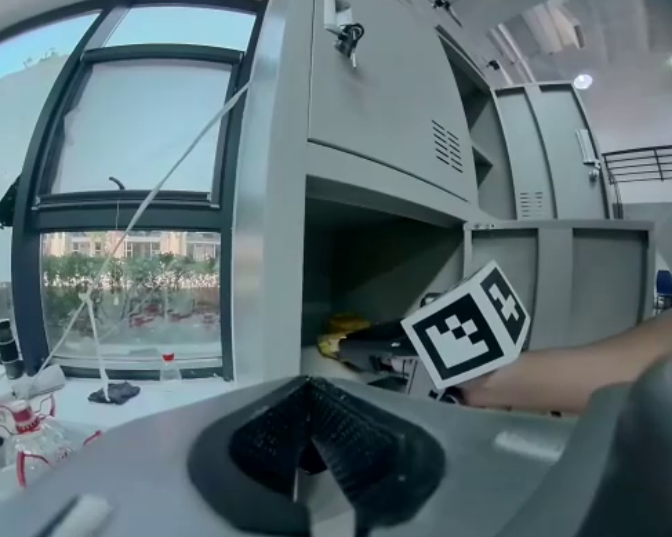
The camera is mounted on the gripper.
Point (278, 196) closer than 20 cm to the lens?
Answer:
Yes
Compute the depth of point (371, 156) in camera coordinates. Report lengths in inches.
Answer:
7.1 in
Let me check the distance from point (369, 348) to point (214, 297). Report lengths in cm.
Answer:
76.4 cm
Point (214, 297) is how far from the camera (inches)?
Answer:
29.9 in
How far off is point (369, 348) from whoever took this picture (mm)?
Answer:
213 mm
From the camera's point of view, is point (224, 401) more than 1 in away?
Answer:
Yes
